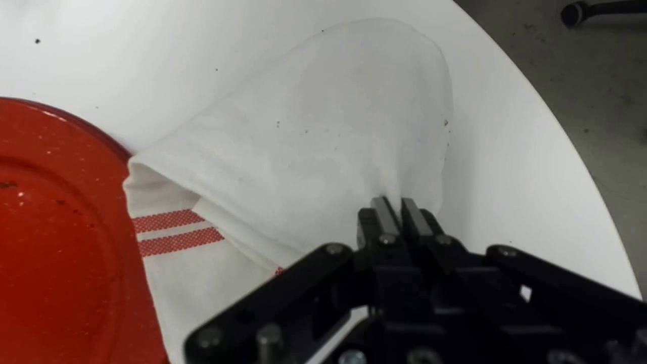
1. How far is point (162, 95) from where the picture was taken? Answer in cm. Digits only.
27.1
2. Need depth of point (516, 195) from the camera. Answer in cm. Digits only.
28.0
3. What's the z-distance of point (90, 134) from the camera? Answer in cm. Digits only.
23.0
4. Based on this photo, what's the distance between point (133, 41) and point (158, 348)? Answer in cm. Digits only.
21.4
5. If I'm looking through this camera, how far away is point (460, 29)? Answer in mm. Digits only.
288
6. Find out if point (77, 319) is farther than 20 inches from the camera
No.
